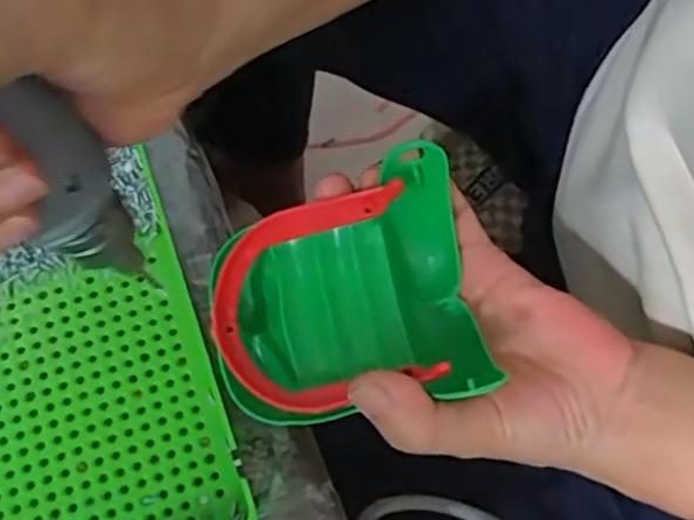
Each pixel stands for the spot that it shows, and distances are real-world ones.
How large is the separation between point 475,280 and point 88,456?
0.171 metres

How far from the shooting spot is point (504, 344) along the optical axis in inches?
12.09

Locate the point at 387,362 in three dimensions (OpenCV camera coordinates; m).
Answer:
(0.015, 0.038, 0.286)

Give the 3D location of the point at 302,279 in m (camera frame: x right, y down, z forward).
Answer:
(-0.017, 0.007, 0.291)

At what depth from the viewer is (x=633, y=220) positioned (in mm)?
338

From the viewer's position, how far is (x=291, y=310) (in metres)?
0.289

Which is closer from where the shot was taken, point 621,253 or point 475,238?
point 475,238

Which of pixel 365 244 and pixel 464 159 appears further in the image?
pixel 464 159

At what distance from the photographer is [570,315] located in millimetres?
300

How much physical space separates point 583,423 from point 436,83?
26.0 centimetres

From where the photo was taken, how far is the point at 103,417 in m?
0.311

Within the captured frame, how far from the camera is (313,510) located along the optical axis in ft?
1.020

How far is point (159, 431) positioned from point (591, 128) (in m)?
0.253

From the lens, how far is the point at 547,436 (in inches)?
11.11

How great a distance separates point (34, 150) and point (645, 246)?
256mm

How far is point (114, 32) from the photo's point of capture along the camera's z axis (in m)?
0.156

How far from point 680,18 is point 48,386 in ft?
0.904

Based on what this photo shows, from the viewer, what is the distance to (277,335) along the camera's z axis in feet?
0.984

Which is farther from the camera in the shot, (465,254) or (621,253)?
(621,253)

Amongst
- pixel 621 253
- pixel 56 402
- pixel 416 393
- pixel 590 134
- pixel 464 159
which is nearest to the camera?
pixel 416 393

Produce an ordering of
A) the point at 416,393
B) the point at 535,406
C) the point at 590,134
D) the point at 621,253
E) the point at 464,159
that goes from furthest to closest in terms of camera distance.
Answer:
the point at 464,159
the point at 590,134
the point at 621,253
the point at 535,406
the point at 416,393

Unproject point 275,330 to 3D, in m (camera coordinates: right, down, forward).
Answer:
(-0.028, 0.028, 0.300)

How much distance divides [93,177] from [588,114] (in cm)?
28.7
